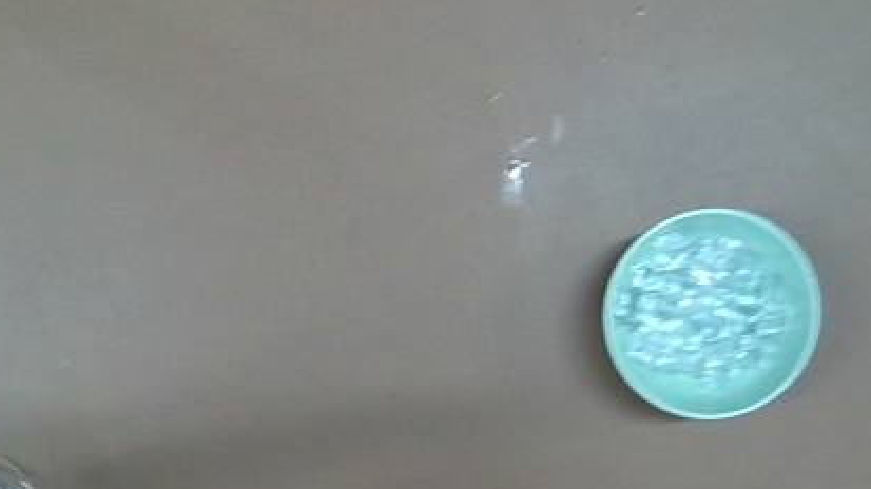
0.3 m wide hole, the pale green bowl pass or not Yes.
The pale green bowl — depth? [m] 0.546 m.
